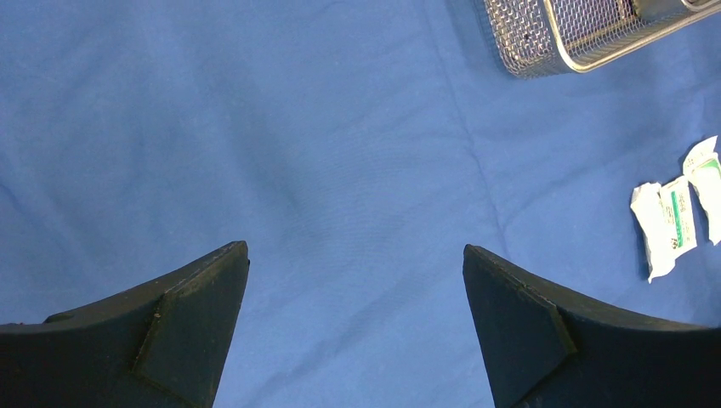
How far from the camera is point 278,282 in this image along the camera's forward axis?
27.7cm

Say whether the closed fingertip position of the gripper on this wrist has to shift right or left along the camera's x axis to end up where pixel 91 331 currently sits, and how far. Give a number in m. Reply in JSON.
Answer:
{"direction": "left", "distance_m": 0.044}

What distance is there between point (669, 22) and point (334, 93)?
30.4cm

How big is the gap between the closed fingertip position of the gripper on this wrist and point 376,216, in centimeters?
15.2

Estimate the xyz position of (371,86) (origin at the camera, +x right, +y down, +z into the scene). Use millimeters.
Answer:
(9, -95, 290)

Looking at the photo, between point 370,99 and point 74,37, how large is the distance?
0.642 ft

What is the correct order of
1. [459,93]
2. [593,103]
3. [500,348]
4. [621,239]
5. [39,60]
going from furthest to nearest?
[621,239]
[593,103]
[459,93]
[39,60]
[500,348]

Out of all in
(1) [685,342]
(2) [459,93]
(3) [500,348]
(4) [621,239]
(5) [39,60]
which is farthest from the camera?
(4) [621,239]

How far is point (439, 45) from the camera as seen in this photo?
1.008 ft

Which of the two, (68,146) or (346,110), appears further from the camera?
(346,110)

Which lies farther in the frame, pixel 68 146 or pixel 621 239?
pixel 621 239

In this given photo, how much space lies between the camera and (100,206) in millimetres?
233

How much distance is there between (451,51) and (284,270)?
0.228 meters

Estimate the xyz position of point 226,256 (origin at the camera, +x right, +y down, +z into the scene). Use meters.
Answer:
(-0.046, 0.017, 0.126)

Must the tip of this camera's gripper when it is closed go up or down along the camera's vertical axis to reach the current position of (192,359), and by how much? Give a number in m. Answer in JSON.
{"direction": "down", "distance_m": 0.025}

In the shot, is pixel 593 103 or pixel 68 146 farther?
pixel 593 103

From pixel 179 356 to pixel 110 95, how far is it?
20.7 cm

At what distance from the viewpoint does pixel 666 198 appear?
16.45 inches

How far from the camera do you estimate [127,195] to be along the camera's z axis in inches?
9.37

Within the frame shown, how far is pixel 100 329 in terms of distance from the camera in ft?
0.215

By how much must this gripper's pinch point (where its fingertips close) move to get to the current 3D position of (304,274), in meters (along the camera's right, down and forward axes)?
(-0.040, 0.035, 0.134)

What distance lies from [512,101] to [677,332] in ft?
1.063

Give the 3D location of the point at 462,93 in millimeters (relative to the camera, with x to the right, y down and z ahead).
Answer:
(89, -98, 319)

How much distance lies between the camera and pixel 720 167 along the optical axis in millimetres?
442

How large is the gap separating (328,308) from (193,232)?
0.116 meters

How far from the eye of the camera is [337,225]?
28.9 cm

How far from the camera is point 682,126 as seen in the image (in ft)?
1.383
